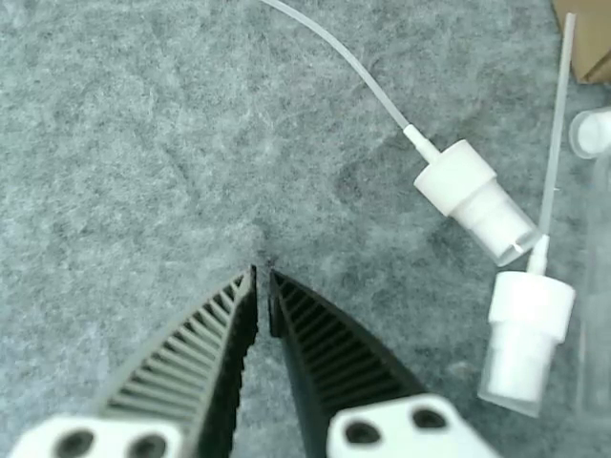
quick q: point (40, 42) farther from cam than point (299, 258)? -> Yes.
How far is point (14, 93) from me, looking through this camera? -> 169 millimeters.
Range to point (146, 214)? -> 156 millimeters.
Can you tell how far point (476, 237) is from the camera? -> 139 millimeters.
